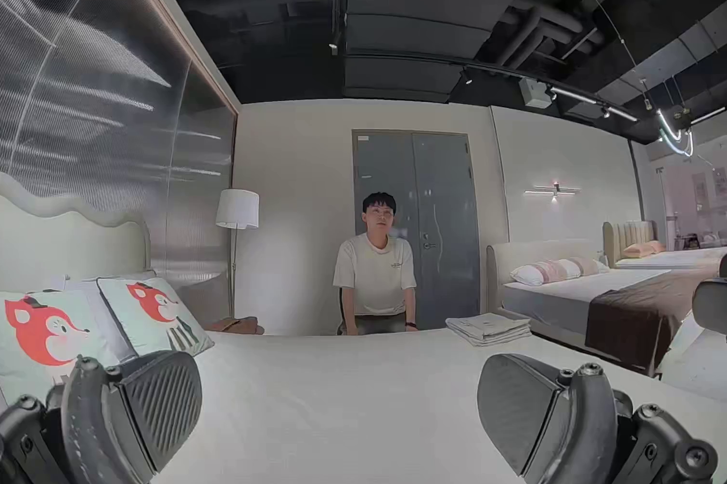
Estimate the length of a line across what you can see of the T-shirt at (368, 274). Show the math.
Real size ≈ 44.2 cm
Opposite edges: (334, 274), (413, 274)
Size in the image = 413 - 334 = 79 px
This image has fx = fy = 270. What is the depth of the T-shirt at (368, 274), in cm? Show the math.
Depth = focal length × real size / size in the image = 270 × 44.2 / 79 = 151.1 cm
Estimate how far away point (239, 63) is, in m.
3.066
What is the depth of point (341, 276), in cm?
147.1
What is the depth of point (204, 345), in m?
0.970
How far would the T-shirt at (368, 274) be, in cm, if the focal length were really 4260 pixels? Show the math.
Depth = focal length × real size / size in the image = 4260 × 44.2 / 79 = 2383.4 cm
